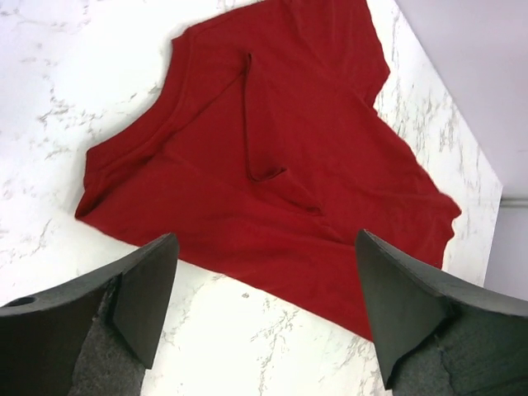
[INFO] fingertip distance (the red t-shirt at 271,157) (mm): 253
